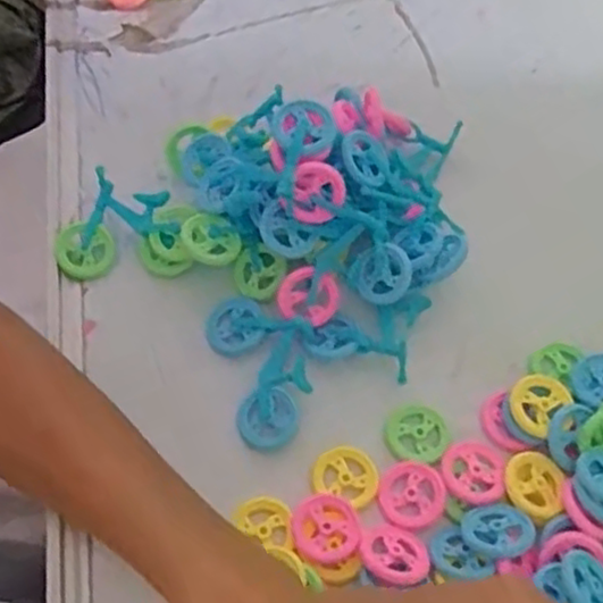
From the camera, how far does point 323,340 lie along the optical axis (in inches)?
15.31

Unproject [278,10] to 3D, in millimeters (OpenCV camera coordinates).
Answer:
(-16, -184, 507)

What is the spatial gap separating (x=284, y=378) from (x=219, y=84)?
20.4 cm

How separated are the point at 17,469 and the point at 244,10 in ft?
1.07

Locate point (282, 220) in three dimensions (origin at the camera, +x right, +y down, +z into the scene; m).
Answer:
(-0.010, -0.038, 0.376)

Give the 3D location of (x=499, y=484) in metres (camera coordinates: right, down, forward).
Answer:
(0.087, 0.081, 0.356)

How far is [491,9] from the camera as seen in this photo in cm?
52.0

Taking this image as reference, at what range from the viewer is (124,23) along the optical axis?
495 millimetres

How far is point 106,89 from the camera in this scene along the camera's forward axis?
1.543ft

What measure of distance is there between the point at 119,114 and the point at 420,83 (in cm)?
18.1

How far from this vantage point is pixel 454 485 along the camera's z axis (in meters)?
0.36

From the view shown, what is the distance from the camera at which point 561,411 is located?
367 millimetres

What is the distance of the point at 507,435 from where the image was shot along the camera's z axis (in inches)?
14.65

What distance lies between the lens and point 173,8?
50.4 centimetres

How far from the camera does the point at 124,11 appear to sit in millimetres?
500
